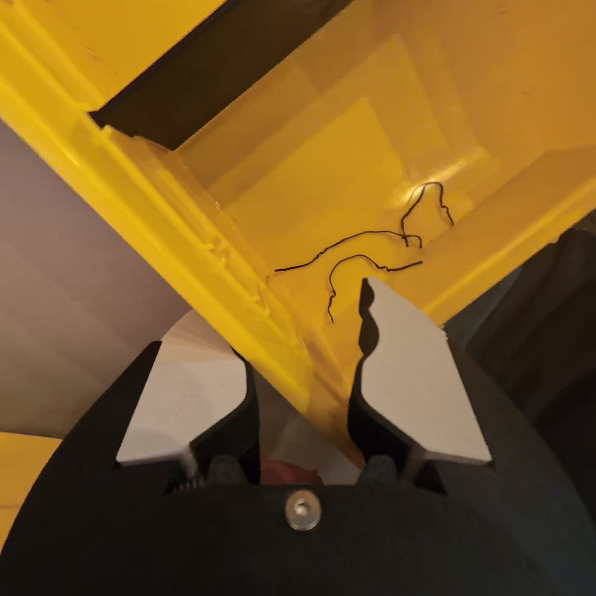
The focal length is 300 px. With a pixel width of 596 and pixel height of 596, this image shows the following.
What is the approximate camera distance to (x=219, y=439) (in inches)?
2.57

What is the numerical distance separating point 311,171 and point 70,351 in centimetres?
17.3

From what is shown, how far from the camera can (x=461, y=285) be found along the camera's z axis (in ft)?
0.485

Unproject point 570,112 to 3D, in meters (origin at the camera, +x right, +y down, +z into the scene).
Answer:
(0.153, -0.104, 0.163)

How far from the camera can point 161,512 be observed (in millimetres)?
48

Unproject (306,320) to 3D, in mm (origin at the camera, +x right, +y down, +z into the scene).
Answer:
(6, 15, 185)

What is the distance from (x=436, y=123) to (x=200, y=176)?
13.7 cm

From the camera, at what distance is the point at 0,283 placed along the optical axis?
0.517 ft

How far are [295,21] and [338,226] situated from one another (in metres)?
0.092

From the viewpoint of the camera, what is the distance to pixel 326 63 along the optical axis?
153 mm

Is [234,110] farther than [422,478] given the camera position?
Yes

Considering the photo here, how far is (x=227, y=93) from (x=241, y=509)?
151 mm

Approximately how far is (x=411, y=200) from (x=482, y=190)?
0.049 m

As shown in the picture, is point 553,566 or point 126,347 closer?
point 553,566

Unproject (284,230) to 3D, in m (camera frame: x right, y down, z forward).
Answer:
(-0.007, -0.039, 0.174)

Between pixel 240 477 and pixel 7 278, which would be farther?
pixel 7 278

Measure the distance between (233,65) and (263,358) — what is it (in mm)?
106

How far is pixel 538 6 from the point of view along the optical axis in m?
0.148

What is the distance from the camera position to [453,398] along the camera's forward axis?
70 mm

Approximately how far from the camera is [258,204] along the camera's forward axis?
0.547 feet

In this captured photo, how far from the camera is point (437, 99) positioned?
0.166 m
